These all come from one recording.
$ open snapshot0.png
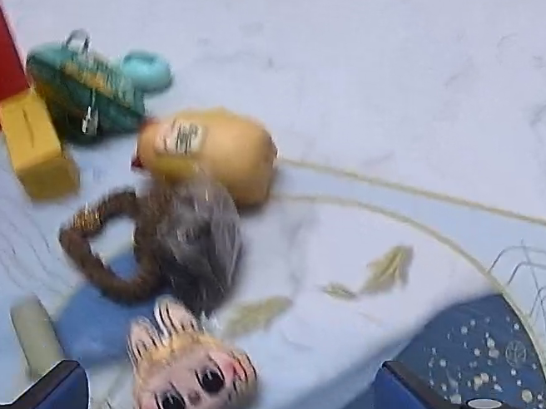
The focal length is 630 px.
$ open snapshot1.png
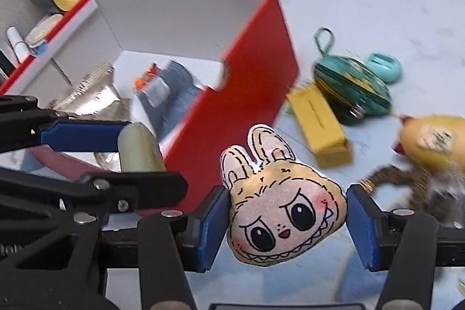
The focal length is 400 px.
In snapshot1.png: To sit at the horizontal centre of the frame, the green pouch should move left.
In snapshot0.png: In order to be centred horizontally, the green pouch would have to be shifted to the right.
